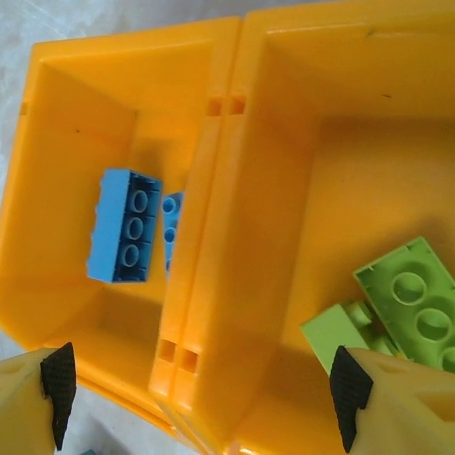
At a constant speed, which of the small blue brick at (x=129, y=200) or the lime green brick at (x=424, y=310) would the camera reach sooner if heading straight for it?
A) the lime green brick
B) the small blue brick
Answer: A
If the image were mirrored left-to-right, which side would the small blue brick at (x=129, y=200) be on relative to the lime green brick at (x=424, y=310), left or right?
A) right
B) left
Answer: A
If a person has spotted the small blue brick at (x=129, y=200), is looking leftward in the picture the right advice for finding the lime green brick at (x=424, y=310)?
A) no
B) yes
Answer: A
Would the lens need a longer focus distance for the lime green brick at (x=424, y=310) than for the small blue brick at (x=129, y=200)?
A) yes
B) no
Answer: B
